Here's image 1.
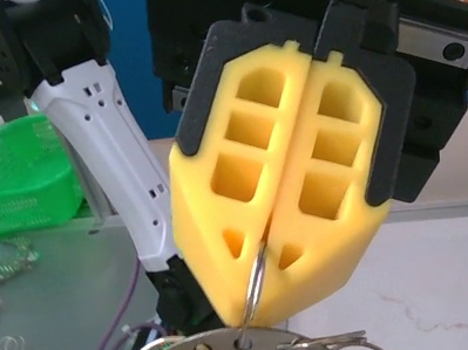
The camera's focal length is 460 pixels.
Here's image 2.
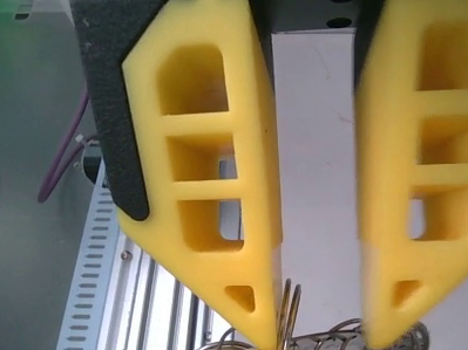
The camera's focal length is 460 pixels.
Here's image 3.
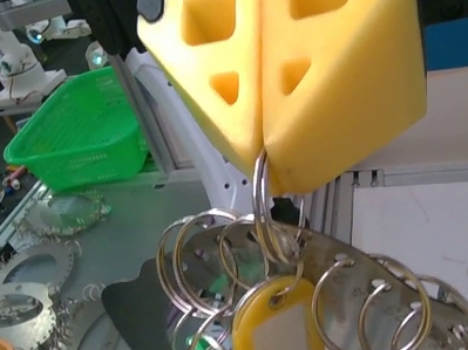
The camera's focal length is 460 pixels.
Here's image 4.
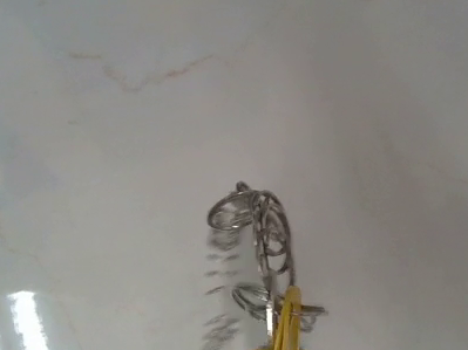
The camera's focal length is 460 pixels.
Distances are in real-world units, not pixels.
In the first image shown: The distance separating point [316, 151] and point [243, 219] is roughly 2.5 cm.
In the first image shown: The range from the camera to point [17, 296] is 68.2 cm.
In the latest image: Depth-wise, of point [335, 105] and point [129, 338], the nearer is point [129, 338].
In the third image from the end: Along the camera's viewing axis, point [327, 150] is 54.2 cm out.
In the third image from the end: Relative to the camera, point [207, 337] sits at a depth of 44.4 cm.
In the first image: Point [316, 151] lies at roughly 10.7 cm from the camera.
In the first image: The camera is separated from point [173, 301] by 43.3 cm.
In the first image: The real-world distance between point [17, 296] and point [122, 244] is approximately 16.4 cm.
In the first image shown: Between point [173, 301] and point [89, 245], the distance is 37.4 cm.
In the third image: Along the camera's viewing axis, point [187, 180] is 82.4 cm out.
